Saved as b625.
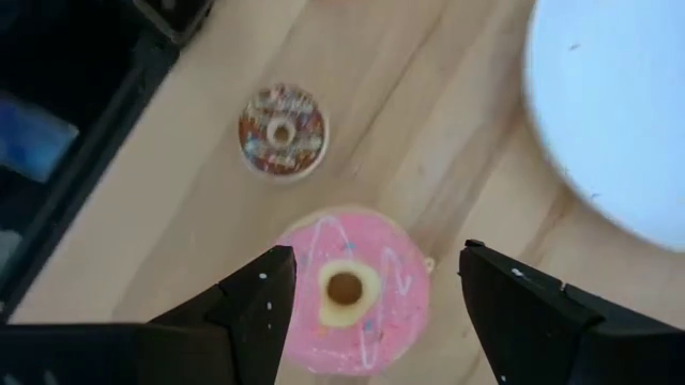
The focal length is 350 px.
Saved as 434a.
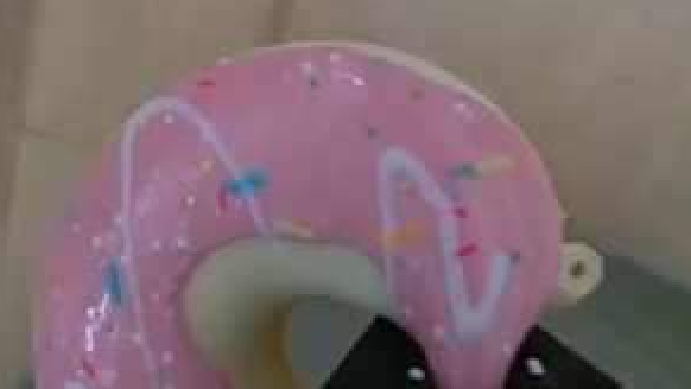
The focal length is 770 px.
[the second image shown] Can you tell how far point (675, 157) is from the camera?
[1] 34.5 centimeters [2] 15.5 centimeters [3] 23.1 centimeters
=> [2]
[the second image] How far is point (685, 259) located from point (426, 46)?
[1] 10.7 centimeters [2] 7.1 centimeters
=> [2]
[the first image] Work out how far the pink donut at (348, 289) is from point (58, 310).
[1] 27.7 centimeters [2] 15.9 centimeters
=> [2]
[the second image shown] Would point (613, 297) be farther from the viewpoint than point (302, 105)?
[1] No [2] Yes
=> [2]
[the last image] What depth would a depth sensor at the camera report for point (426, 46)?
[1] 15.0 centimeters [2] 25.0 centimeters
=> [1]
